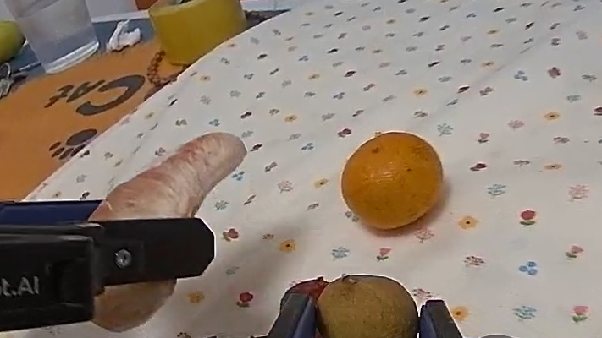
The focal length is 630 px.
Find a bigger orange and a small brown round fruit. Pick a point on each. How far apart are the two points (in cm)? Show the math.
Bigger orange: at (393, 177), depth ≈ 26.2 cm
Small brown round fruit: at (364, 313), depth ≈ 13.9 cm
Offset in the image plane ≈ 3.0 cm
Depth offset = 26.2 - 13.9 = 12.3 cm
Total distance = √(offset in the image plane² + depth offset²) = √(3.0² + 12.3²) = 12.7 cm
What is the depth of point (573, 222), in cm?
25.1
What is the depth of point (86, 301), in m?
0.13
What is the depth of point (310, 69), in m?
0.44
